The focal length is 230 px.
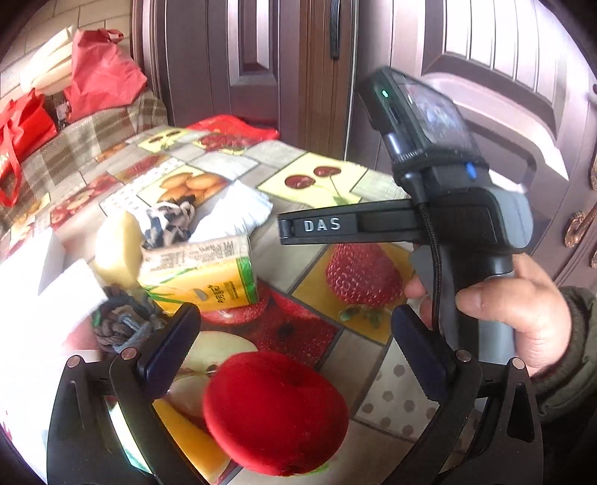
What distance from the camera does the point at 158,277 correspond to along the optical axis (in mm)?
119

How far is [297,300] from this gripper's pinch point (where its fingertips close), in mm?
43

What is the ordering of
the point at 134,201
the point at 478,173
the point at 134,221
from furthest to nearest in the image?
the point at 134,201 > the point at 134,221 > the point at 478,173

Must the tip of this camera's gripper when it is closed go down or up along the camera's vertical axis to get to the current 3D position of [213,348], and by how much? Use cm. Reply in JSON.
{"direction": "down", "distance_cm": 3.7}

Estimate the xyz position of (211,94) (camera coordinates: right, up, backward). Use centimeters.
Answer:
(-32.6, 58.2, -71.4)

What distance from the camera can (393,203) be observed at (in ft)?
0.324

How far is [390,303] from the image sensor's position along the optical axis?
171 millimetres

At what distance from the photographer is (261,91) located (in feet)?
2.015

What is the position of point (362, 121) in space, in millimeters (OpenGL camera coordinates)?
(170, 309, -504)

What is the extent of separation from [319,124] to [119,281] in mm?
463

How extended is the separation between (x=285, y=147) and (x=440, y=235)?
330 millimetres

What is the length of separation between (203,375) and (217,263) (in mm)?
77

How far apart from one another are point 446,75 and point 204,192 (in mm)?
555

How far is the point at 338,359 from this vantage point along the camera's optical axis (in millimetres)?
139

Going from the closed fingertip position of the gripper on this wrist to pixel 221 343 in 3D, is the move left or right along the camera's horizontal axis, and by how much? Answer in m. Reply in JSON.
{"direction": "left", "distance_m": 0.051}

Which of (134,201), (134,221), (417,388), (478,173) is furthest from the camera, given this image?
(134,201)

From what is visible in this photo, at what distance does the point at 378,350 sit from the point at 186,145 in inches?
18.44

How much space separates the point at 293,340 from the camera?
0.149 metres

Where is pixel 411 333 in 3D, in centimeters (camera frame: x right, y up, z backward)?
(5.0, -3.8, -8.4)

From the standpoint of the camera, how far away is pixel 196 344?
0.141 metres

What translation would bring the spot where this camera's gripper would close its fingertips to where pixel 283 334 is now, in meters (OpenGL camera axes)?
(-0.008, -0.028, -0.022)

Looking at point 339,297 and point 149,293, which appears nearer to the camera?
point 149,293

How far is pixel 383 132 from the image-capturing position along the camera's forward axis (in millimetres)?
105

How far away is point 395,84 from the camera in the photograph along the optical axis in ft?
0.300

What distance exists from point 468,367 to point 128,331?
18.9 centimetres

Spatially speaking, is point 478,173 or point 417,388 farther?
point 417,388

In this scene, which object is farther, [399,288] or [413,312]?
[399,288]
